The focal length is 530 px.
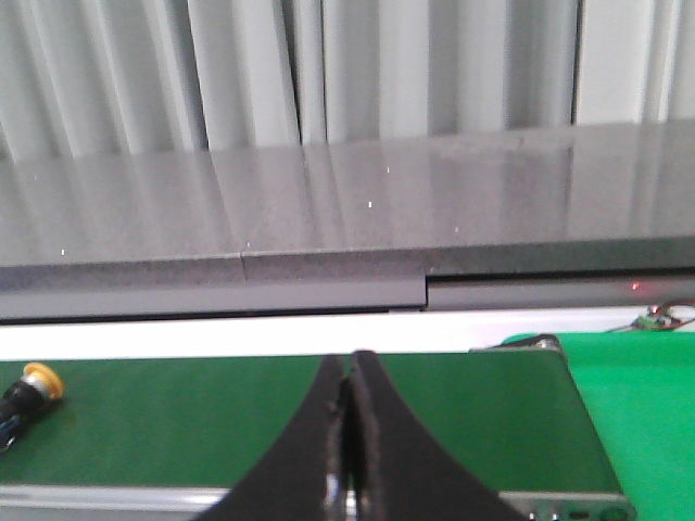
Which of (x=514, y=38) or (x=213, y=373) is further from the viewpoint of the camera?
(x=514, y=38)

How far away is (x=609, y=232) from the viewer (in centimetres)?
60.6

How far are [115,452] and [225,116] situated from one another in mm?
974

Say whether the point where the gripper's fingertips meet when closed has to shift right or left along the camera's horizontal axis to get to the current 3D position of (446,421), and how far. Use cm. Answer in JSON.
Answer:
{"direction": "right", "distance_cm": 6.9}

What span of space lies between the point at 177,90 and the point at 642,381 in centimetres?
108.5

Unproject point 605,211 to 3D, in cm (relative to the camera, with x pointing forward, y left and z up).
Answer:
(66.7, -31.6, 4.8)

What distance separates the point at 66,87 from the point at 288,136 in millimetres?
520

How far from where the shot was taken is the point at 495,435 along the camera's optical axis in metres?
0.376

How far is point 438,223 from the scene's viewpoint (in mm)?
686

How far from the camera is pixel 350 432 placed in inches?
3.55

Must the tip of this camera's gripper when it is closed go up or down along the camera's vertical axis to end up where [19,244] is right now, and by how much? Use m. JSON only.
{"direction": "up", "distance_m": 0.038}

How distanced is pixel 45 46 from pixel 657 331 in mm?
1292

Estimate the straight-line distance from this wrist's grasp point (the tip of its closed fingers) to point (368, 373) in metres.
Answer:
0.018

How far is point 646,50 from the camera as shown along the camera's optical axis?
1.055m

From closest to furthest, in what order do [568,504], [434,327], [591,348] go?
[568,504], [591,348], [434,327]

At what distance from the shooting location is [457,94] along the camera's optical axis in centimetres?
117.7

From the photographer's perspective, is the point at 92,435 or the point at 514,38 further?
the point at 514,38

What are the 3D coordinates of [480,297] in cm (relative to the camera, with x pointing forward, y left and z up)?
(65.6, -15.9, -6.0)

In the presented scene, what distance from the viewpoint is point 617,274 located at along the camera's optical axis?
627mm

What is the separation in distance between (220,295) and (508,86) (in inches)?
31.55

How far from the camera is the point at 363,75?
3.886ft

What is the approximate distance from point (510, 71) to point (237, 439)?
1002mm

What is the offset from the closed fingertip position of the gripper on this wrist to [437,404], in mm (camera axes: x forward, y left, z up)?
(294, -65, -88)

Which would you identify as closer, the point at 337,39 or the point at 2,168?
the point at 337,39

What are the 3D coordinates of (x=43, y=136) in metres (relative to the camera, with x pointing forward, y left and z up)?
(1.332, 0.764, 0.281)

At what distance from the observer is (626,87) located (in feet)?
3.582

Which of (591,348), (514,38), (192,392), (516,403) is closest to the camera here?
(516,403)
